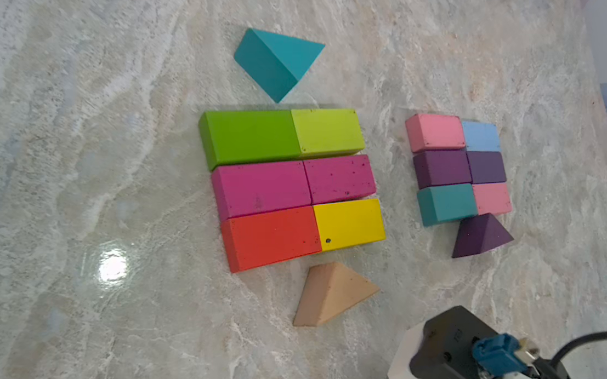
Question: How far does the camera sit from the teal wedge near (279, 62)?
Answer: 9.6 inches

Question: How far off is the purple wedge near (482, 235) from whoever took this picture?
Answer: 12.6 inches

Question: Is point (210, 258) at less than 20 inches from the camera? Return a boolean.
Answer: True

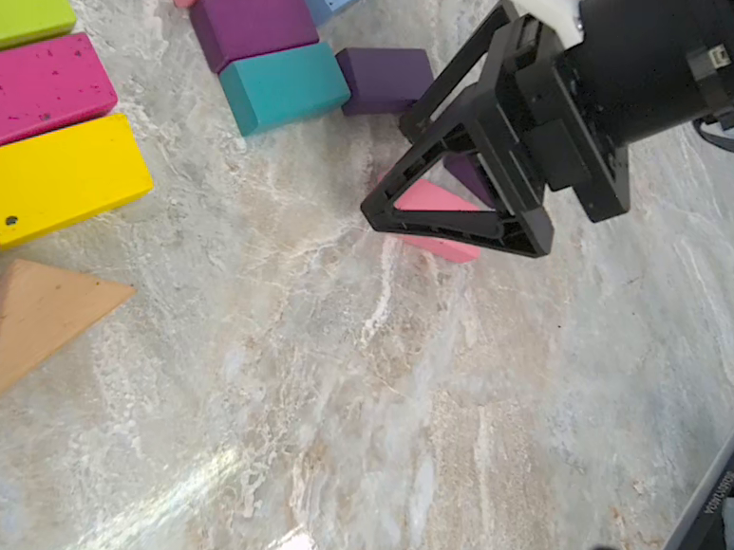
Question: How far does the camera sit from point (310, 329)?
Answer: 11.2 inches

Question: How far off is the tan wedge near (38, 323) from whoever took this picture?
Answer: 7.2 inches

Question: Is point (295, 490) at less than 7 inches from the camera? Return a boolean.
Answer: False

